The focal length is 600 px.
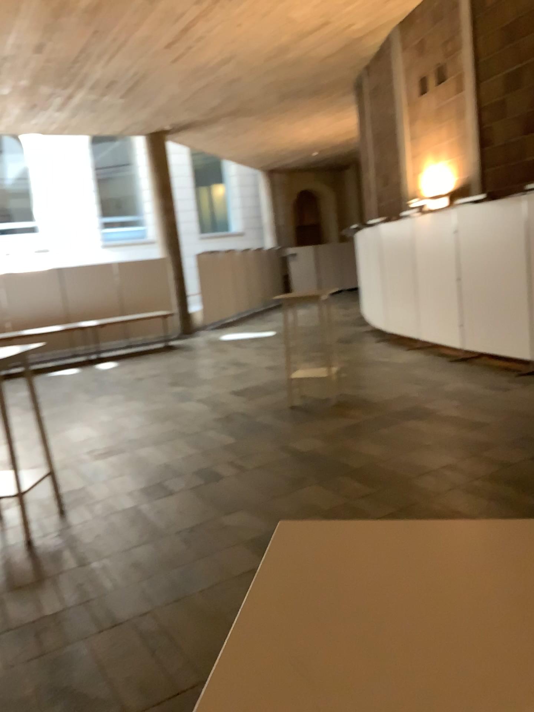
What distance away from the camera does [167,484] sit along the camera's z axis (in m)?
4.39

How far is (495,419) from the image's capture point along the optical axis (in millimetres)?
4875

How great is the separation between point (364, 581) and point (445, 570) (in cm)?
10

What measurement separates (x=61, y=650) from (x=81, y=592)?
19.0 inches

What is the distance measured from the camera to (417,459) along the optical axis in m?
4.30

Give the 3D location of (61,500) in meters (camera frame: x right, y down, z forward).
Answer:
(-1.45, 1.08, 4.23)

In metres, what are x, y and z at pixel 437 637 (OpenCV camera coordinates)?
(0.17, 0.29, 0.60)

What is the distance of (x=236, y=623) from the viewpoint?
66cm

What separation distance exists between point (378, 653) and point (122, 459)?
459 cm

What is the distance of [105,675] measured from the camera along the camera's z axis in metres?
2.38

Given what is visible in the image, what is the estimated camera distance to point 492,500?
3.54 meters

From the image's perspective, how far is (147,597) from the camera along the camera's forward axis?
2.93 m

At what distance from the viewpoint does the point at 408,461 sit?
427 cm

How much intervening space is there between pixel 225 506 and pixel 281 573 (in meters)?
3.30

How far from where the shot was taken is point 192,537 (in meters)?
3.57

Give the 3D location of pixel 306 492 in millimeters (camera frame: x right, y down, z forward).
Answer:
(269, 966, 4008)
